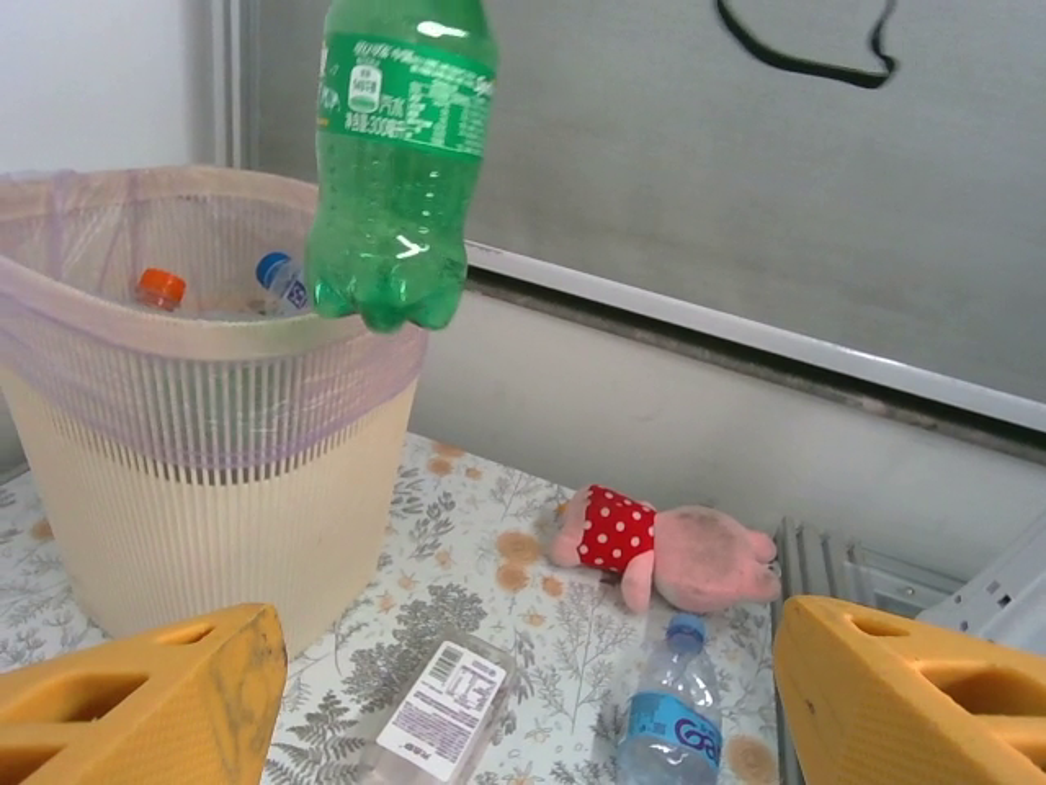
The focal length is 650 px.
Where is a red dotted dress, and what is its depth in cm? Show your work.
Location: (618, 524)
Endpoints: (610, 571), (625, 497)
Size in the image = sqrt((625 - 610)^2 + (571 - 497)^2) = 76 px
True size: about 7.1 cm
Distance from the camera = focal length * true size / size in the image = 650 * 7.1 / 76 = 60.7 cm
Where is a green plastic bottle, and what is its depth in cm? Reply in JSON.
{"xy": [409, 66], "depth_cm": 20.7}
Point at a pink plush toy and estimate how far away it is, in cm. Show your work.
Location: (703, 560)
Endpoints: (556, 536), (779, 582)
Size in the image = sqrt((779 - 556)^2 + (582 - 536)^2) = 228 px
True size: about 20.3 cm
Distance from the camera = focal length * true size / size in the image = 650 * 20.3 / 228 = 57.9 cm
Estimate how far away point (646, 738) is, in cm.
43.6
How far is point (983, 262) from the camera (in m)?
0.627
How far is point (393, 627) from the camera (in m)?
0.528
